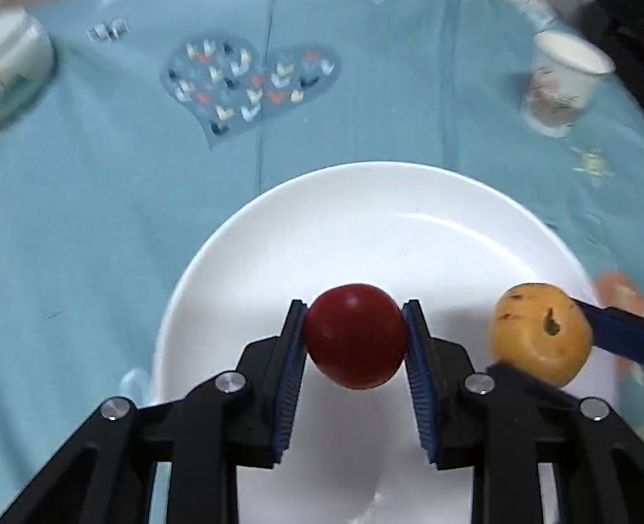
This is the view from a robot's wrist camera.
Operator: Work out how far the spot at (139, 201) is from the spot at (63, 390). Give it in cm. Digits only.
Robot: 13.9
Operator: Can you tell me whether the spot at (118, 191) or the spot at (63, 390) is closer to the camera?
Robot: spot at (63, 390)
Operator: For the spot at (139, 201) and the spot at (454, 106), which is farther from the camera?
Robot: spot at (454, 106)
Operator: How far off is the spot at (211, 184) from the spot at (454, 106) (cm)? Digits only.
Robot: 21.6
